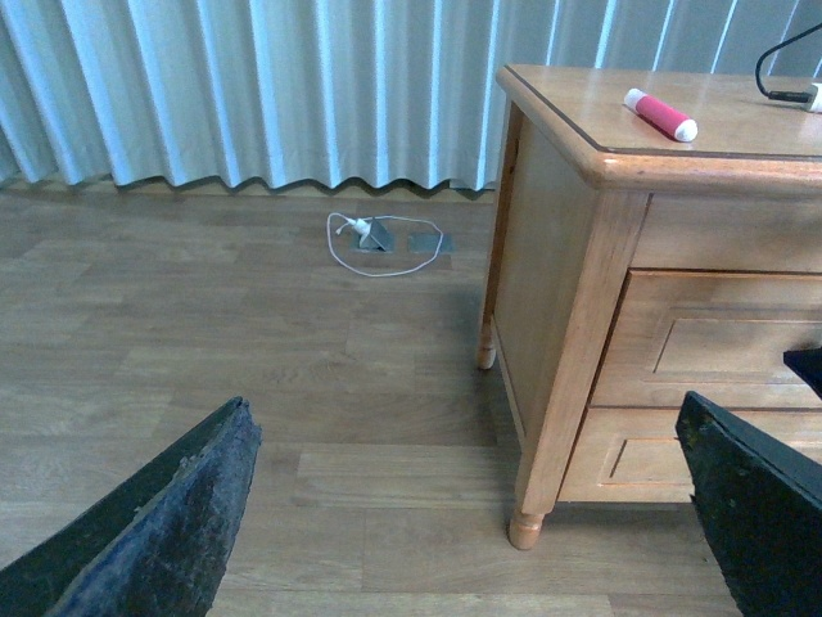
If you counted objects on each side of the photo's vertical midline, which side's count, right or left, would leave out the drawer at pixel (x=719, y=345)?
Left.
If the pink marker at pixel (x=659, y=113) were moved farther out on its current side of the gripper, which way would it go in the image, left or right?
Right.
